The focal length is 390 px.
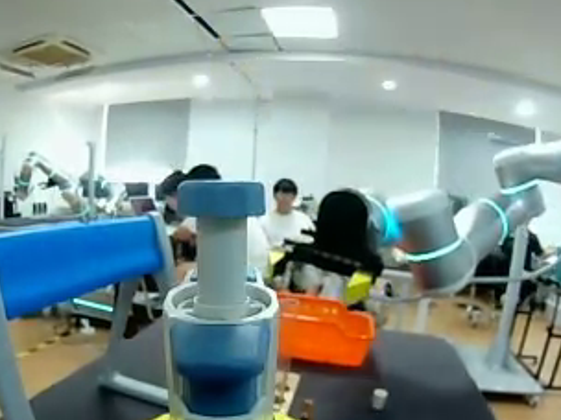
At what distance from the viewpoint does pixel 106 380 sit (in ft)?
1.66

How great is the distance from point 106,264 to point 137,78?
4.95 m

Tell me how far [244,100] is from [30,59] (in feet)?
10.23

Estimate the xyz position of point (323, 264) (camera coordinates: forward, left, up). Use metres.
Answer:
(0.518, -0.058, -0.071)

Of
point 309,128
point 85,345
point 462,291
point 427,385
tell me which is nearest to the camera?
point 427,385

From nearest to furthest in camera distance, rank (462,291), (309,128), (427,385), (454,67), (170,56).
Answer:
(427,385)
(454,67)
(170,56)
(462,291)
(309,128)

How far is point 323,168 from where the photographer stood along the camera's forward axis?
5600 millimetres

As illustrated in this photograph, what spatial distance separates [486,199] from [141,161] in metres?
6.01

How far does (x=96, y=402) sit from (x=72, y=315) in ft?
8.64

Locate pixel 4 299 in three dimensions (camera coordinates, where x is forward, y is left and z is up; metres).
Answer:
(0.235, 0.205, -0.061)

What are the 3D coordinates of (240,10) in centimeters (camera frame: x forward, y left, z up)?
(303.9, 27.1, 172.7)

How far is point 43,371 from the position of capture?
5.920 ft

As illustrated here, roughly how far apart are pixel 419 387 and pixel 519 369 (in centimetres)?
229.1

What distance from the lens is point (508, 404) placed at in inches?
75.77

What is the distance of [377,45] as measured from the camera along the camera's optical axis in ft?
11.83

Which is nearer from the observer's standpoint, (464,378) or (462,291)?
(464,378)

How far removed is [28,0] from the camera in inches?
93.03

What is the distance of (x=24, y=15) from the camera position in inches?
101.99

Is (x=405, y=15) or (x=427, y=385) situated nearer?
(x=427, y=385)

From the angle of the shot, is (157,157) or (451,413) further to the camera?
(157,157)

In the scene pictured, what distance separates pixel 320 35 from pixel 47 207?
10.281ft

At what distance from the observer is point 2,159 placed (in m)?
4.06

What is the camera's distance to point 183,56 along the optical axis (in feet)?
13.59
